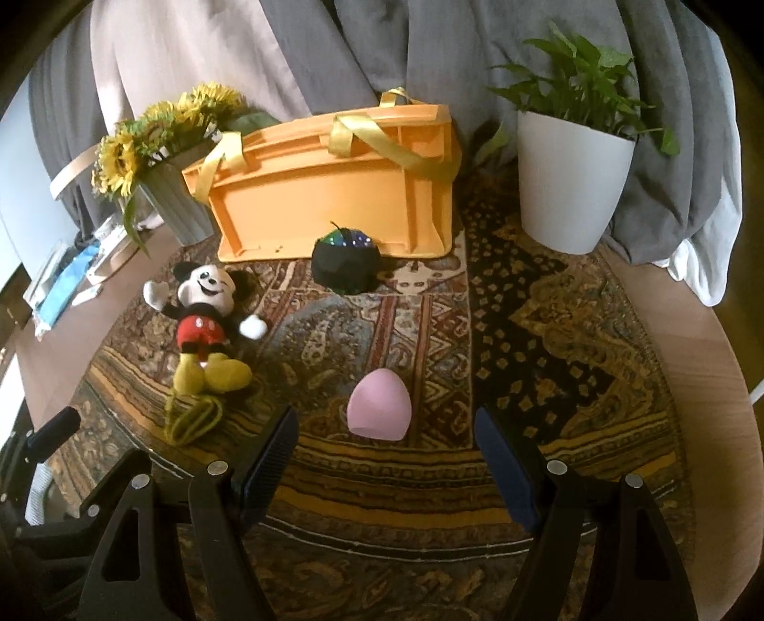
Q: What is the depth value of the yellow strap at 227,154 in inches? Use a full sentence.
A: Measured from the camera, the yellow strap at 227,154 is 9 inches away.
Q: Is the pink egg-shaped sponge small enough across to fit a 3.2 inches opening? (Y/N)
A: Y
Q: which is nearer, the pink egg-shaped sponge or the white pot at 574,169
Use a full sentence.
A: When the pink egg-shaped sponge and the white pot at 574,169 are compared by distance to the camera, the closer is the pink egg-shaped sponge.
